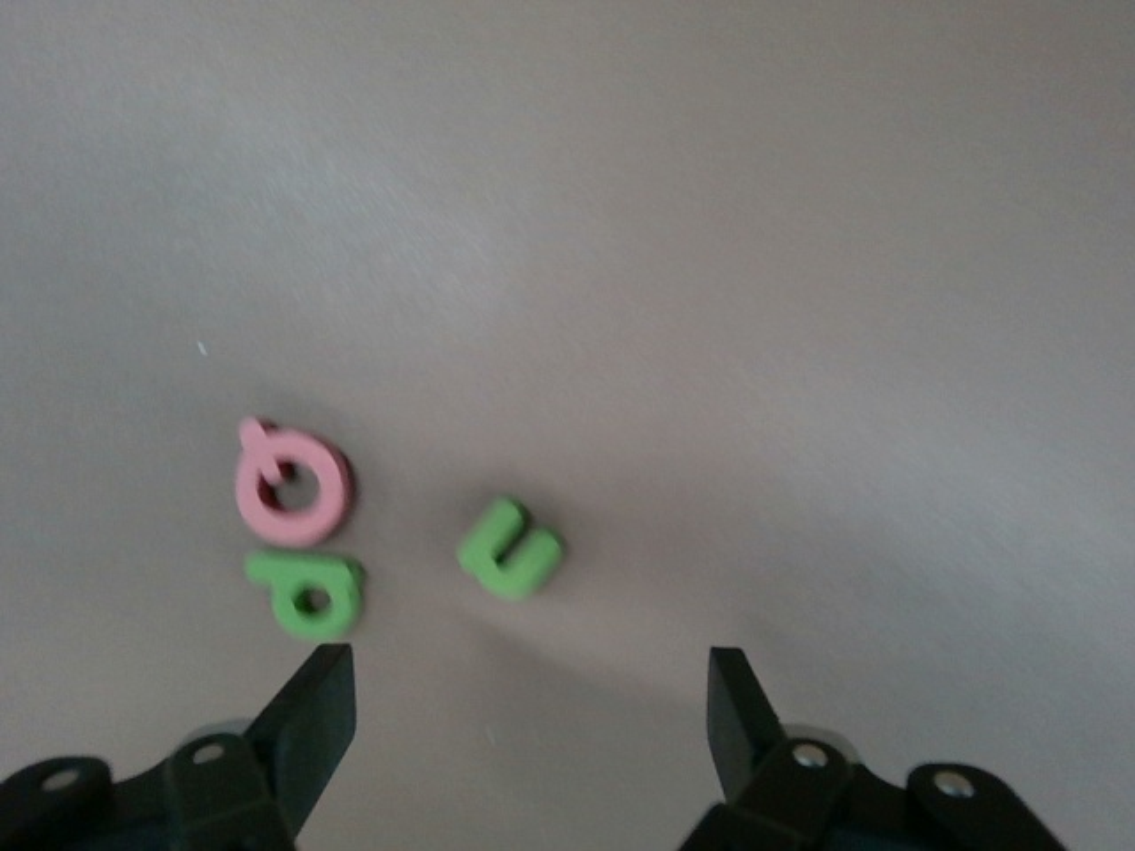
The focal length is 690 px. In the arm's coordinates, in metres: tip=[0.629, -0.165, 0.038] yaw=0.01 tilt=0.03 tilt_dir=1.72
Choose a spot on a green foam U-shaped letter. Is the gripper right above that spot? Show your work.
Green foam U-shaped letter: at (511, 548)
Going straight down, the gripper lands at: (540, 628)
Error right in the picture: about -0.008 m
Error up in the picture: about 0.025 m
Picture right, in the arm's axes = (cos(yaw), sin(yaw)) = (cos(0.01), sin(0.01)) = (1.000, 0.010)
Picture up, in the arm's axes = (-sin(yaw), cos(yaw)) = (-0.010, 1.000)
Move = error right * picture right + error up * picture up = -0.008 * (1.000, 0.010) + 0.025 * (-0.010, 1.000) = (-0.008, 0.025) m
Goal = tip + move = (0.629, -0.165) + (-0.008, 0.025) = (0.621, -0.140) m
Length of the move = sqrt((-0.008)^2 + 0.025^2) = 0.026 m
Lined up (within 0.02 m)? 0.026 >= 0.02, so no
